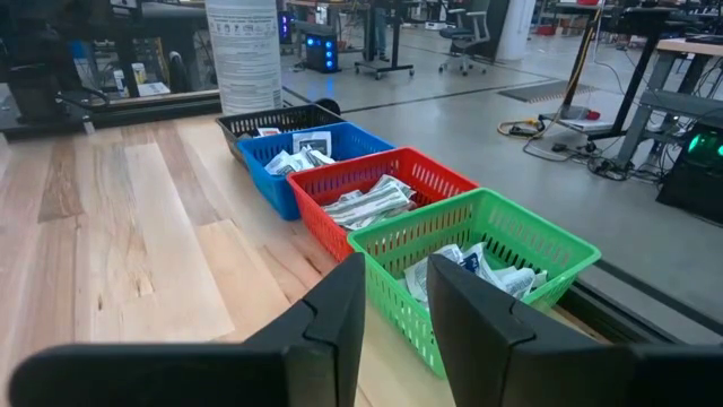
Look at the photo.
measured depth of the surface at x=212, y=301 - 286 mm
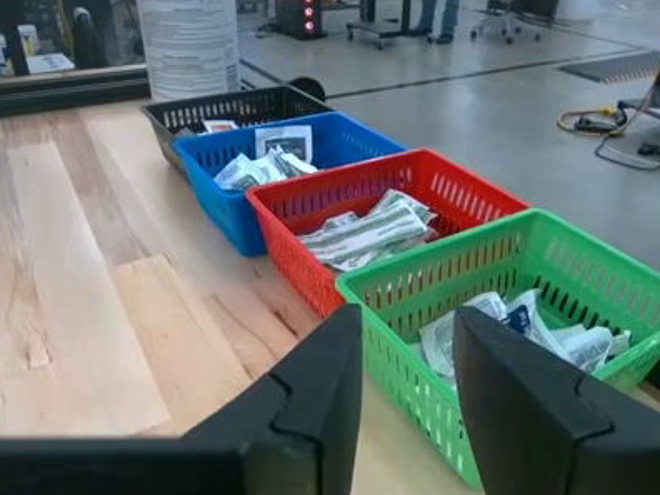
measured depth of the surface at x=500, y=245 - 320 mm
